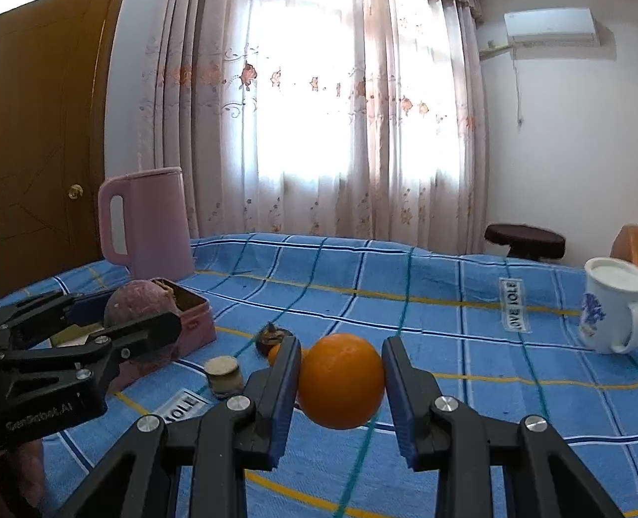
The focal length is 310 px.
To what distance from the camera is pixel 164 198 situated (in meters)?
0.504

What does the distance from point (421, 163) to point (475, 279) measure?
1.601 m

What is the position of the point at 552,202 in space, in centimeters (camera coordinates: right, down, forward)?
(179.8, -45.9, 182.8)

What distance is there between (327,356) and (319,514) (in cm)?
11.9

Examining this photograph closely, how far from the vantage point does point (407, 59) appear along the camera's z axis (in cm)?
153.9

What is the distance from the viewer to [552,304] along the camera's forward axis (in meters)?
0.330

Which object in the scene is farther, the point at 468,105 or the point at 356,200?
the point at 468,105

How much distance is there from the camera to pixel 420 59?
160.0 centimetres

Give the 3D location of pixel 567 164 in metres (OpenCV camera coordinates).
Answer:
(1.865, -0.740, 1.667)

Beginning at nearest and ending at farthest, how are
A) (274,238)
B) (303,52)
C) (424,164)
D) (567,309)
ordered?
(567,309)
(274,238)
(303,52)
(424,164)

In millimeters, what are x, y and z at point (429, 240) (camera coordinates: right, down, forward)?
(773, -130, 2040)

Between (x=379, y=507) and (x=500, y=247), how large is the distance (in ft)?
7.956

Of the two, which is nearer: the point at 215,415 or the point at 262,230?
the point at 215,415

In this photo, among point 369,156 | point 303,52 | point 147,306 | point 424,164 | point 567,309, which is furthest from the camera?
point 424,164

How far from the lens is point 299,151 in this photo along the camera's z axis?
1.340m

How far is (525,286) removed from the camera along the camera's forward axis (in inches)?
14.07

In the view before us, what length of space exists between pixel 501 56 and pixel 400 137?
1.516 m

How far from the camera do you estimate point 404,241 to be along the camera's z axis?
1.807 meters

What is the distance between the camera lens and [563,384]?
0.206m

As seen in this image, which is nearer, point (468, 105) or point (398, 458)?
point (398, 458)

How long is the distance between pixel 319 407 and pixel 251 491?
114mm

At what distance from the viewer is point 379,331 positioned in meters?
0.347

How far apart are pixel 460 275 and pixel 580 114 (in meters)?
2.320
